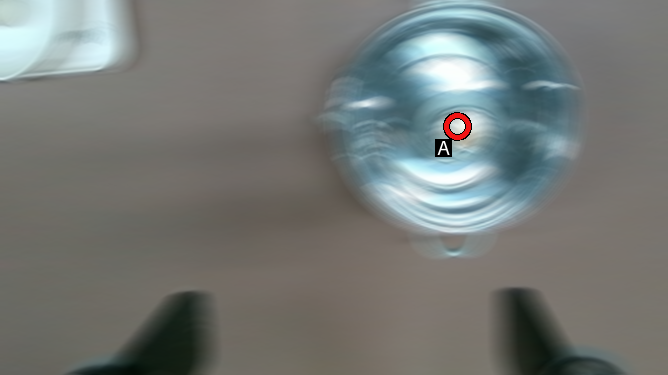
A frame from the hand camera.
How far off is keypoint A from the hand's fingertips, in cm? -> 32.6 centimeters
